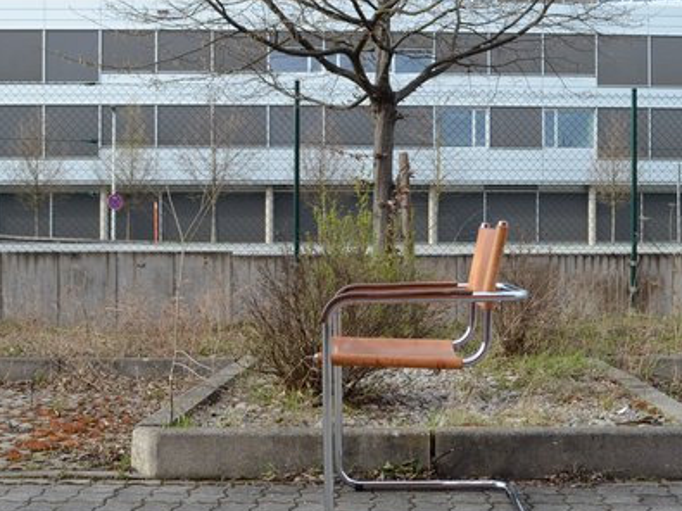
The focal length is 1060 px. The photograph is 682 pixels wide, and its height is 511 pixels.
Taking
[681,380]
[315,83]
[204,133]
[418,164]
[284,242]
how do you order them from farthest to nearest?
[204,133] → [418,164] → [315,83] → [284,242] → [681,380]

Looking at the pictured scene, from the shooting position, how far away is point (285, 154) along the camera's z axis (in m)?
18.1

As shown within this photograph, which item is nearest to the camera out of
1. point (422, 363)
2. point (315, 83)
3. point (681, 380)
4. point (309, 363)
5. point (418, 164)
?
point (422, 363)

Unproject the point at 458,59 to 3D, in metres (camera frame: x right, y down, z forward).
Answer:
(1.05, -1.75, 9.42)

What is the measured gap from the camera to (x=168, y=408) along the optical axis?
5844mm

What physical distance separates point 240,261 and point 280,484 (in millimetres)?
5570

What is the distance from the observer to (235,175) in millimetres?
26321

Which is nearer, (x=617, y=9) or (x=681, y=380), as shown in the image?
(x=681, y=380)

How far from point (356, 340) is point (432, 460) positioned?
2.83 feet

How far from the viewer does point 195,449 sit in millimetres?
5184

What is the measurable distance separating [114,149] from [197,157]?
3529mm

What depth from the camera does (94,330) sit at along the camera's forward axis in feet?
29.0

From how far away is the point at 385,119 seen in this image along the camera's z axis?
983 cm

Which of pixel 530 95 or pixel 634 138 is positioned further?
pixel 530 95

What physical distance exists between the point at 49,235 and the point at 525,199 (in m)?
14.5

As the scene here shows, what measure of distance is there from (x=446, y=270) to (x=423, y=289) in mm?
6239

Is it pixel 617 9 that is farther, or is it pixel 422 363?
pixel 617 9

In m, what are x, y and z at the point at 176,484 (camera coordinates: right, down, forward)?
(-0.79, 1.10, 5.12)

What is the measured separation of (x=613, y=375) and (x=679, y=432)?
6.32ft

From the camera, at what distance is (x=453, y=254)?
10.7 metres

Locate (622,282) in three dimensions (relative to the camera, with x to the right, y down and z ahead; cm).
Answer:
(284, 27, 1061)

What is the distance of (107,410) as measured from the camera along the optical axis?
691 centimetres

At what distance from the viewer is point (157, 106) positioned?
3245cm
